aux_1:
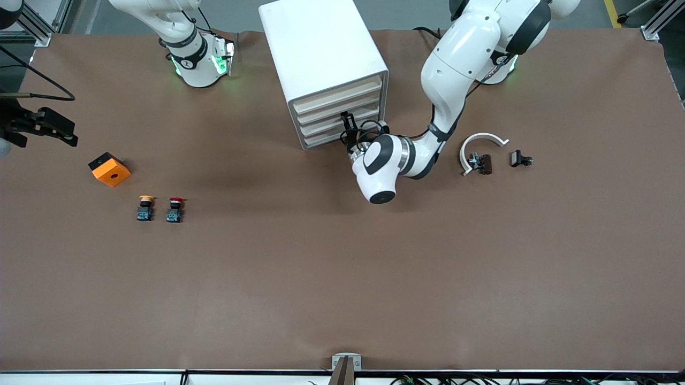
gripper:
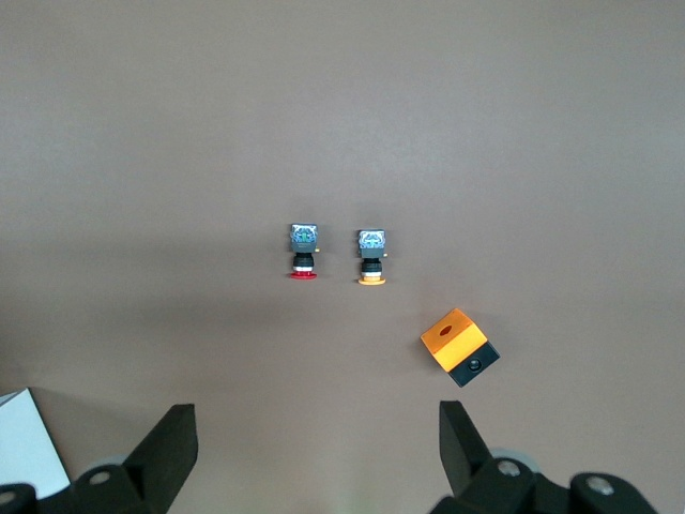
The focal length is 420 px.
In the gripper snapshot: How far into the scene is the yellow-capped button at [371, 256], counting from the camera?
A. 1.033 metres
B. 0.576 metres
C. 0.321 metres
B.

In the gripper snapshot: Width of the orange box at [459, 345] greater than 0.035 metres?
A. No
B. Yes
B.

